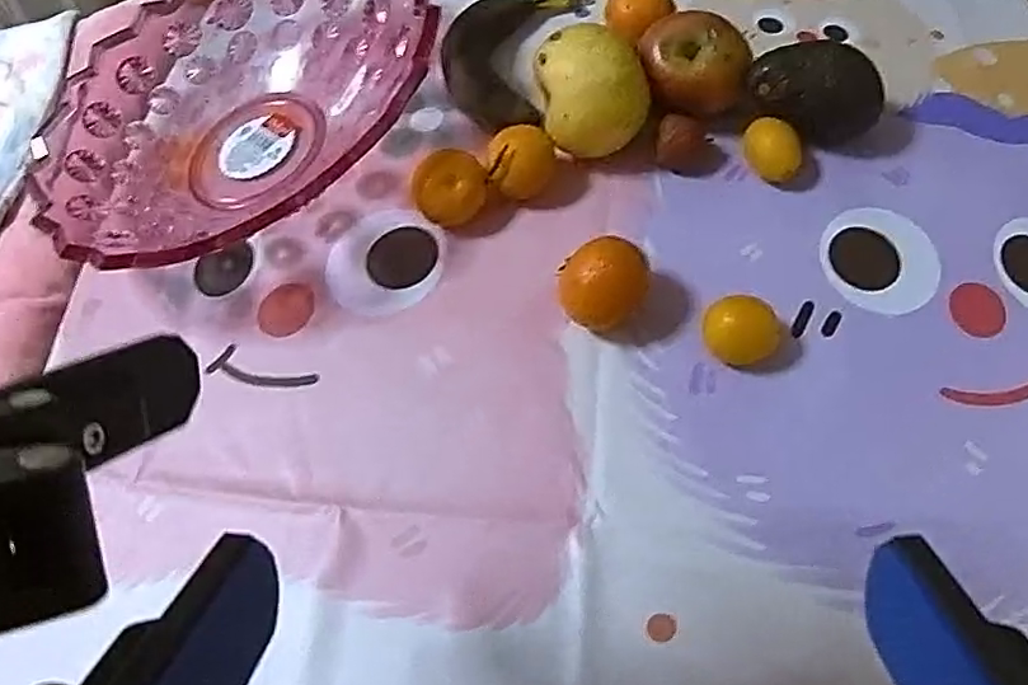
When the avocado and the pear are slid together sideways, which edge of the avocado makes contact, right or left?
Left.
If I nudge the avocado closer to the pear, which way does it travel in the photo, left or right?
Left.
